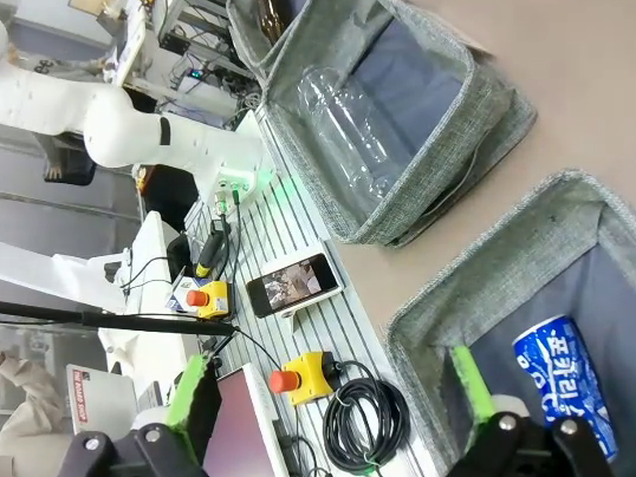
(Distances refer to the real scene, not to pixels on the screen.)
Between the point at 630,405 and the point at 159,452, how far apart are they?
342mm

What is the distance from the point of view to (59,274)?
958 millimetres

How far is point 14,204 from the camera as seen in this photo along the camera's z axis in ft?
9.709

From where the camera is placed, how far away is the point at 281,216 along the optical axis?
877mm

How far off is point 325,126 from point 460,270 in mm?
320

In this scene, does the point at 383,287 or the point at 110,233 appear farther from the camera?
the point at 110,233

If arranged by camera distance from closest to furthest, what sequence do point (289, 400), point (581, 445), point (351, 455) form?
point (581, 445) → point (351, 455) → point (289, 400)

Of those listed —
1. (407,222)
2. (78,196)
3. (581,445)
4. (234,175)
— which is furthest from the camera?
(78,196)

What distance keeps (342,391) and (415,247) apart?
31.4 cm

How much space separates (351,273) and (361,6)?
1.149ft

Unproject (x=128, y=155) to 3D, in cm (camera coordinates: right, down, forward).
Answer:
(-36.9, -16.2, 76.4)

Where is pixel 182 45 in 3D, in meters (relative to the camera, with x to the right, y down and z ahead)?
(-0.733, -1.044, 2.073)

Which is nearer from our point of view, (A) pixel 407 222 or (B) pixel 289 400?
(A) pixel 407 222

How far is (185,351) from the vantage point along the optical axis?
912 mm

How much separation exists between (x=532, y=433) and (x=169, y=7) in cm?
231.8

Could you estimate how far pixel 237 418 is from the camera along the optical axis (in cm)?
78.1

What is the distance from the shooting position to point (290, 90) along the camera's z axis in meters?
0.573

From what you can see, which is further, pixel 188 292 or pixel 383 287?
pixel 188 292

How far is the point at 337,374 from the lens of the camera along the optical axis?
2.241ft

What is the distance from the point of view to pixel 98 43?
4556 millimetres

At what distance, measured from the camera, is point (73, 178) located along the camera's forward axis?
275.9 cm

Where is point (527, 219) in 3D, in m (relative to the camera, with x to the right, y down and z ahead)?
(0.164, -0.015, 0.307)

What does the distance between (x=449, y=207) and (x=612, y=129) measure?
18.5 cm
